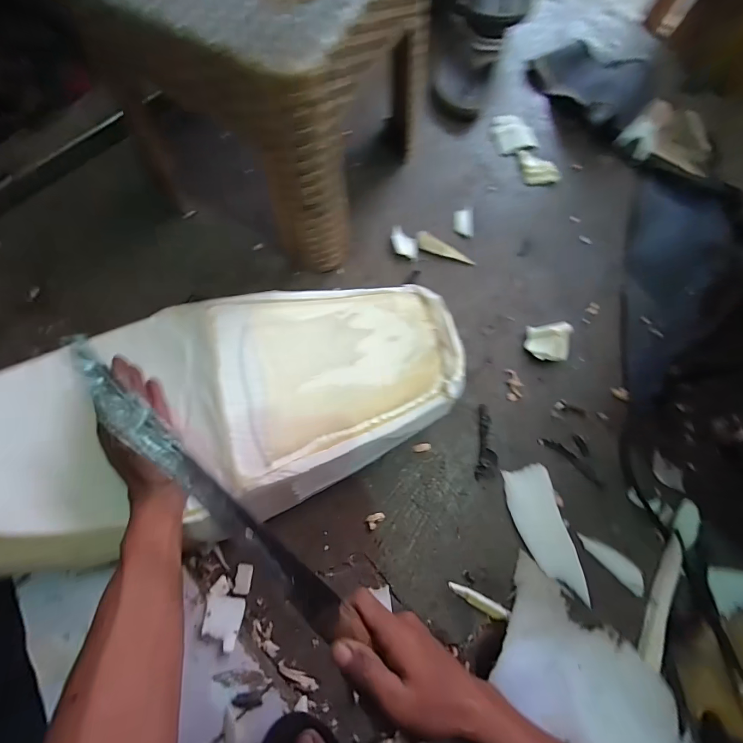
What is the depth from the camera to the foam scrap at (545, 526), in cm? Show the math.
Edges: (535, 463), (587, 606)
Physical size across the view ≈ 20.5 cm
Size in pixels = sqrt((587 - 535)^2 + (606 - 463)^2) = 152 px
Focal length ≈ 380 px
Depth = focal length * physical size / size in pixels = 380 * 20.5 / 152 = 51.2 cm
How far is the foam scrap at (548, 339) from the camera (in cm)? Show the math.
Edges: (523, 342), (570, 342)
Physical size across the view ≈ 7.1 cm
Size in pixels = 570 - 523 = 47 px
Depth = focal length * physical size / size in pixels = 380 * 7.1 / 47 = 57.4 cm
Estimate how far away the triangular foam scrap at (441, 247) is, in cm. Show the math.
Edges: (417, 243), (474, 262)
Physical size across the view ≈ 9.8 cm
Size in pixels = sqrt((474 - 417)^2 + (262 - 243)^2) = 60 px
Depth = focal length * physical size / size in pixels = 380 * 9.8 / 60 = 62.1 cm
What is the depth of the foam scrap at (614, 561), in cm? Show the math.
Edges: (577, 532), (643, 595)
Physical size across the view ≈ 12.4 cm
Size in pixels = sqrt((643 - 577)^2 + (595 - 532)^2) = 91 px
Depth = focal length * physical size / size in pixels = 380 * 12.4 / 91 = 51.8 cm
